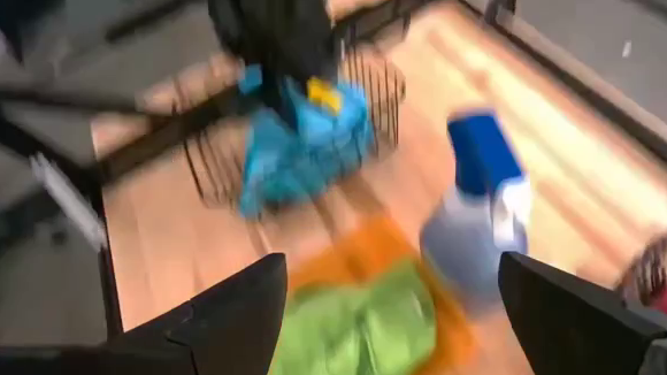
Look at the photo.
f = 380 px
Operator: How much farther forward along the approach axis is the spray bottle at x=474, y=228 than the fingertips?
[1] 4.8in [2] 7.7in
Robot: 2
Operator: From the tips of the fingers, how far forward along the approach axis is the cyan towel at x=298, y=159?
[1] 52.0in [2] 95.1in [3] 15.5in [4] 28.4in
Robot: 3
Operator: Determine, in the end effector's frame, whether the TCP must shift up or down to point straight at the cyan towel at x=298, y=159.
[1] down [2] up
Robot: 1
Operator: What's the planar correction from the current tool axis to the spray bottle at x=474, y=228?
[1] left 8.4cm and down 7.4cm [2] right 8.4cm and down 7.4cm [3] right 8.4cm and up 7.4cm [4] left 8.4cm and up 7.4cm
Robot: 2
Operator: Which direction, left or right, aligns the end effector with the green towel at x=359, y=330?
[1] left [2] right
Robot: 1
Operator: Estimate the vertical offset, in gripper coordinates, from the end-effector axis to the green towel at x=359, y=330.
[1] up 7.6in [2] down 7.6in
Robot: 2
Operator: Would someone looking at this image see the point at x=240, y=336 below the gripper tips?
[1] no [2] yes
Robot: 2
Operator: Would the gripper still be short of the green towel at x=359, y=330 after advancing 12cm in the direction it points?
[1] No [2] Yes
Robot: 2
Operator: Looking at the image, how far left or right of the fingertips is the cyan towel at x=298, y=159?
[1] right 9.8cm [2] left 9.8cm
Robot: 2
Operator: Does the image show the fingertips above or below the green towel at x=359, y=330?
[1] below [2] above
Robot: 2
